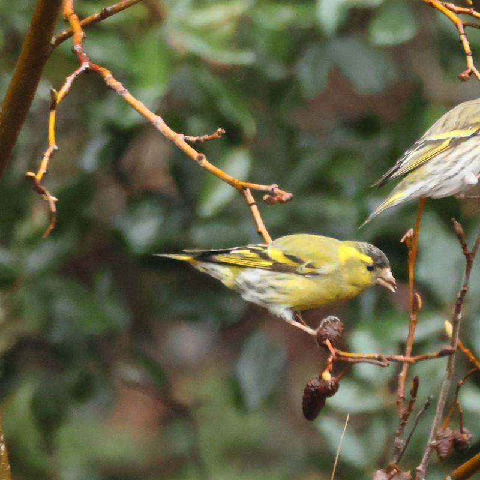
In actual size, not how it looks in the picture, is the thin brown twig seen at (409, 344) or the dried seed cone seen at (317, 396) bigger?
thin brown twig
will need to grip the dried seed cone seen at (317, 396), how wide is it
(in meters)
0.012
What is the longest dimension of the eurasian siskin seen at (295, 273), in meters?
0.127
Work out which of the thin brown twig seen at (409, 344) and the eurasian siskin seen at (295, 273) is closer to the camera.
thin brown twig
